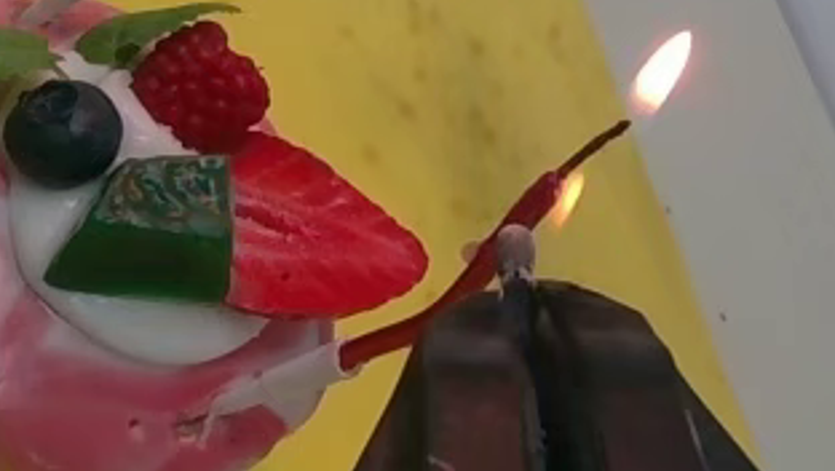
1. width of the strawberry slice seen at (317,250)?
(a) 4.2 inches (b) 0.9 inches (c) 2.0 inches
b
